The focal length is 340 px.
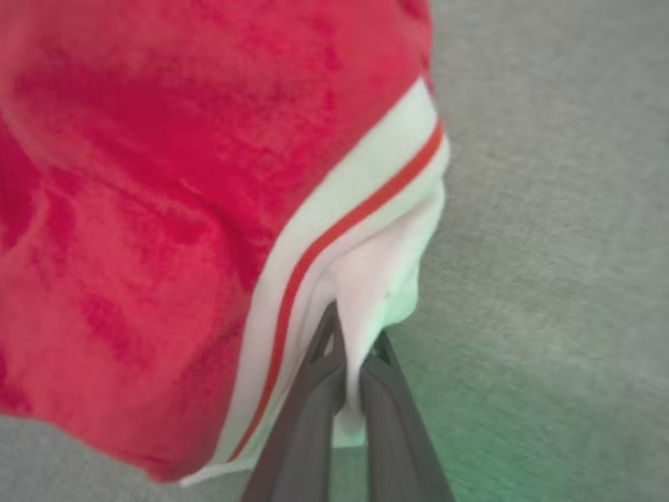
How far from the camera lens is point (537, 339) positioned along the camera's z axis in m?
0.110

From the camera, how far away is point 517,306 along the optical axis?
0.114 metres

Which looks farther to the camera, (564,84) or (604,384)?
(564,84)

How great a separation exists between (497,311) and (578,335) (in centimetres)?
2.6

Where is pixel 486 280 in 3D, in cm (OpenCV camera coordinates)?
(5.2, 1.0, 11.8)

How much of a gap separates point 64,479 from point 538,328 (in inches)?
6.63

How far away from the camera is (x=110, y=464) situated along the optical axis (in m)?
0.117

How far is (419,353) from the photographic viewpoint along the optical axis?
113mm

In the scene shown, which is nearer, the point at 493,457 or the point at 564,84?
the point at 493,457

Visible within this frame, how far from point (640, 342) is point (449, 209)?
7.5 centimetres

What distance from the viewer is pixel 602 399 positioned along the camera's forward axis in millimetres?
104

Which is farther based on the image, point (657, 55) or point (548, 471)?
point (657, 55)

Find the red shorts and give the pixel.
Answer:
[109,175]

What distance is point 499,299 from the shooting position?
115mm

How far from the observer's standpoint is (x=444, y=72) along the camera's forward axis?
0.149 metres

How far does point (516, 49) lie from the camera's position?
0.497ft

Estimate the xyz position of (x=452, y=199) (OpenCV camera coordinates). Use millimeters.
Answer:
(44, -19, 128)

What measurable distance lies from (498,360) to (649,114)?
123 millimetres
